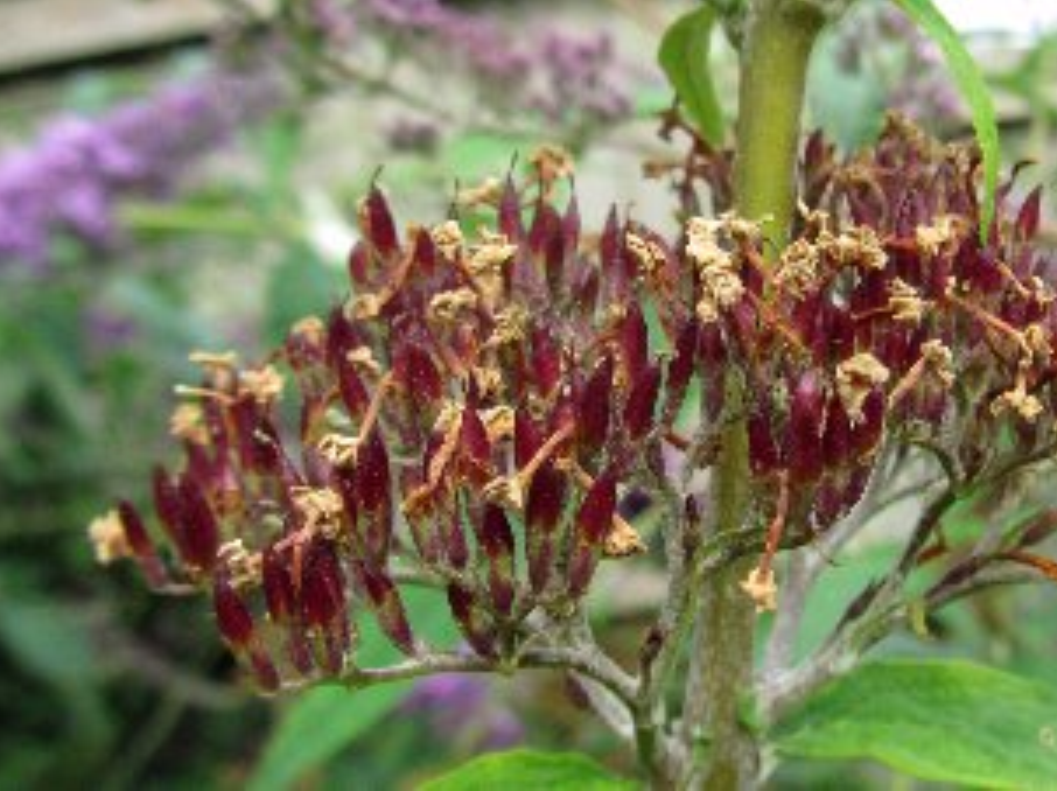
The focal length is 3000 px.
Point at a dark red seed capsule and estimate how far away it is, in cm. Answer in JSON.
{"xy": [806, 428], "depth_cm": 22.3}
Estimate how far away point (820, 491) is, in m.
0.226
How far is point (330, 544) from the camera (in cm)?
23.0
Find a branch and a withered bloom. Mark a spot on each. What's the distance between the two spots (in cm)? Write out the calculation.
Branch: pixel (481, 663), depth ≈ 22.8 cm
Withered bloom: pixel (603, 383), depth ≈ 22.7 cm
Gap in the image plane ≈ 2.3 cm
Depth gap = 22.8 - 22.7 = 0.1 cm
Distance = √(gap in the image plane² + depth gap²) = √(2.3² + 0.1²) = 2.3 cm
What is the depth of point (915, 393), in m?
0.234
